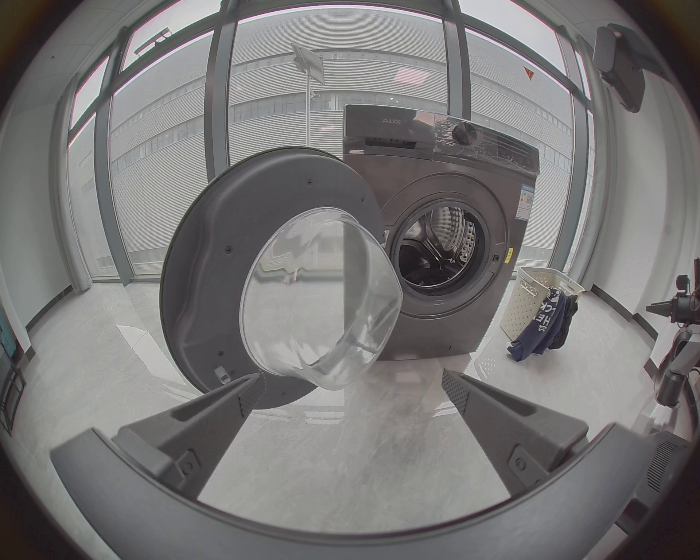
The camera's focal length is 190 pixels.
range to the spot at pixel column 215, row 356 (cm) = 18.2
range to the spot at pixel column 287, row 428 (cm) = 48.4
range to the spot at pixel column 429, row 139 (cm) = 35.8
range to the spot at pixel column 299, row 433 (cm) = 47.4
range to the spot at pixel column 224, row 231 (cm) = 15.8
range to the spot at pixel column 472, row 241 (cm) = 57.8
